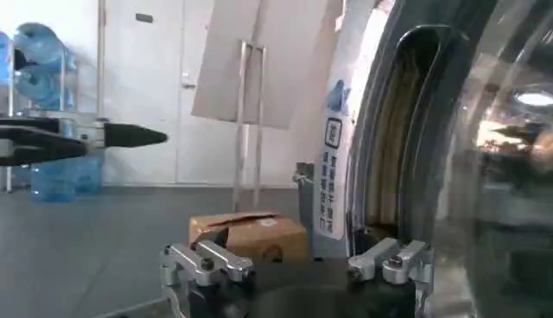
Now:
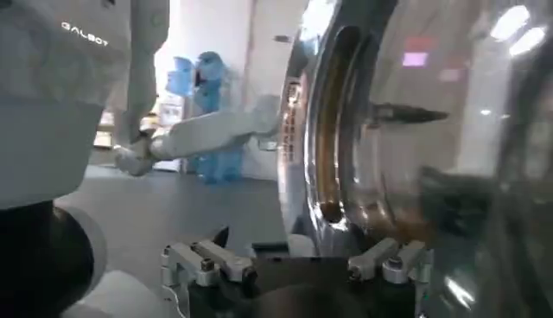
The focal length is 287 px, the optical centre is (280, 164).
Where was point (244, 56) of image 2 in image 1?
[96, 34]
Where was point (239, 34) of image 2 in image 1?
[83, 7]
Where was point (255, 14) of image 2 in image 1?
out of view
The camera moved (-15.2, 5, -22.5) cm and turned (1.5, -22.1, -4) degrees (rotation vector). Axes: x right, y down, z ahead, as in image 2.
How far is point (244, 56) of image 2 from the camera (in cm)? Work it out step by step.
In image 1: (96, 34)
Lens distortion: small
Without the rotation = (96, 34) rotated by (-1.5, 22.1, 4) degrees = (235, 53)
Shift in x = 235 - 244 = -9 px, too small to triangulate
Estimated depth: about 408.4 cm
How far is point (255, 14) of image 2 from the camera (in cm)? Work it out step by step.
In image 1: out of view, so can't triangulate
Estimated depth: about 400.1 cm
